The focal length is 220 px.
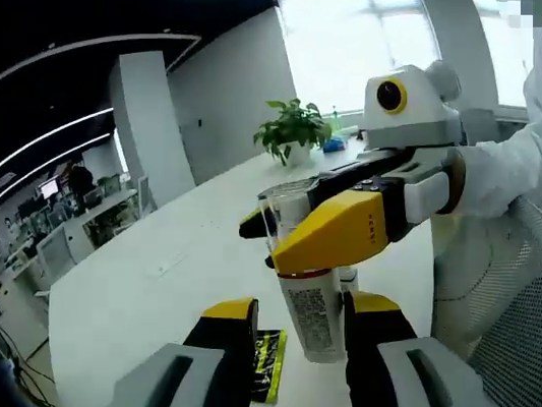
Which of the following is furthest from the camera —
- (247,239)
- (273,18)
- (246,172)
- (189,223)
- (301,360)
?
(273,18)

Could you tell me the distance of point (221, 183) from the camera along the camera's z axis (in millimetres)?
1189

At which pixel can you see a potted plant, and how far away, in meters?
(292, 129), 0.964 meters

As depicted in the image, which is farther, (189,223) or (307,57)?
(307,57)

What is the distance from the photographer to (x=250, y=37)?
7.319 ft

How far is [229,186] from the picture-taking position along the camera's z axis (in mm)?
1088

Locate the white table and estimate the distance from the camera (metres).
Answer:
(146,286), 0.456 metres

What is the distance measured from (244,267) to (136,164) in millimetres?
2751

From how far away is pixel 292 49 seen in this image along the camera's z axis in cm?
211.0

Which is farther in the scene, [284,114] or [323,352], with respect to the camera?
[284,114]

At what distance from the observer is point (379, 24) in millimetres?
1475

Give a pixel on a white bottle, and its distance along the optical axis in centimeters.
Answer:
(312, 322), 10.5 centimeters

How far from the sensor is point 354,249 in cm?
8.0

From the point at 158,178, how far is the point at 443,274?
9.759ft

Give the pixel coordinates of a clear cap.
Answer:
(288, 206)

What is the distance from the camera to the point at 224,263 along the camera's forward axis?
1.575ft

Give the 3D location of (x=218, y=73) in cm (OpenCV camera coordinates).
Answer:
(-82.2, -188.1, 269.7)

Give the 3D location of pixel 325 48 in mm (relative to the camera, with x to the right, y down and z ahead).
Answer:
(575, -1747, 1916)

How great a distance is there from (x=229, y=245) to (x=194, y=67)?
135.90 inches

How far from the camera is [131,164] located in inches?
100.48

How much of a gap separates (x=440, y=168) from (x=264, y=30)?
2.974 meters
